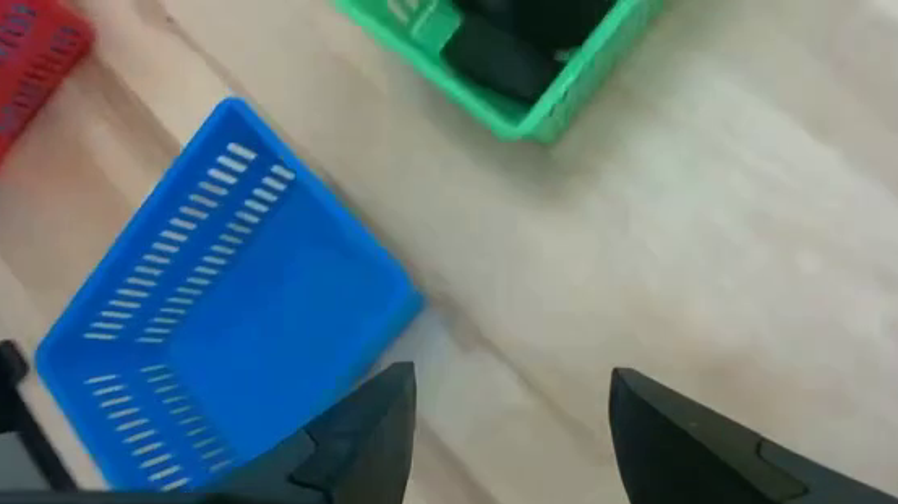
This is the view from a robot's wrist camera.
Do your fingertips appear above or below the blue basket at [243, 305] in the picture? Below
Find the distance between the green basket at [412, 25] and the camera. About 23.6 centimetres
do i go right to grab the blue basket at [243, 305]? No
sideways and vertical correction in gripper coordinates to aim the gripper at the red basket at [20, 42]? Left by 25.2 centimetres, up by 8.5 centimetres
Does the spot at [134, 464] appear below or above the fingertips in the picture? Below
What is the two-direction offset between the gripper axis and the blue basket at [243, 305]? Left by 12.3 centimetres, down by 4.1 centimetres
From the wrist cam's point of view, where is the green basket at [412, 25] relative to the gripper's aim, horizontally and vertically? Left by 3.5 centimetres, up by 8.7 centimetres
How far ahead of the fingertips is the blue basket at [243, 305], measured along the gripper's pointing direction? About 14.8 centimetres
